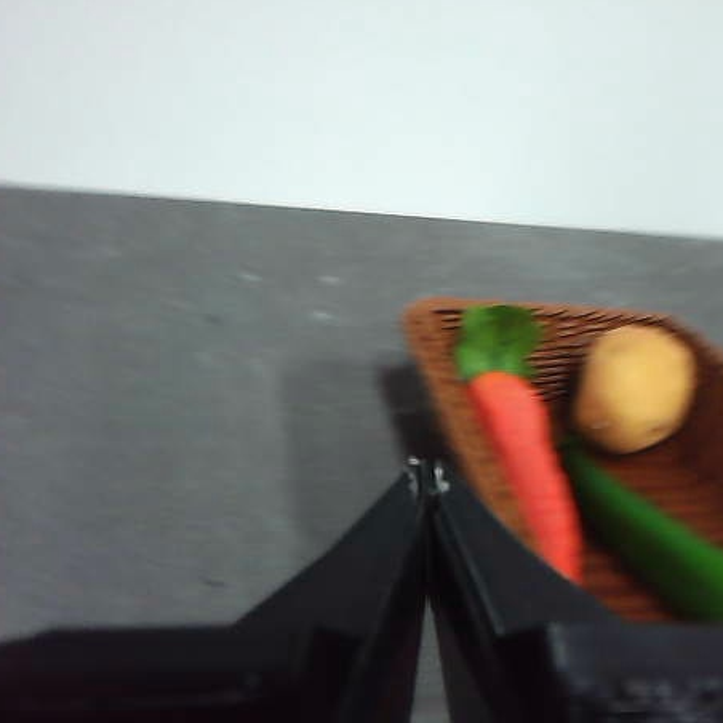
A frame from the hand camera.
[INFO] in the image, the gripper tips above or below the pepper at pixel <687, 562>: above
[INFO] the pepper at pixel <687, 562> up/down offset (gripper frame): down 119 mm
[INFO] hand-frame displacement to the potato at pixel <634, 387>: right 109 mm, then down 86 mm, then forward 235 mm
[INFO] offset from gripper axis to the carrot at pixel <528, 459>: right 47 mm, then down 101 mm
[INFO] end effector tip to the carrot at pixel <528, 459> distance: 217 mm
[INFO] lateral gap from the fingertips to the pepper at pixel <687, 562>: right 107 mm
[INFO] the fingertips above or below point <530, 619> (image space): above
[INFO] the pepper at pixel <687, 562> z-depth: 300 mm
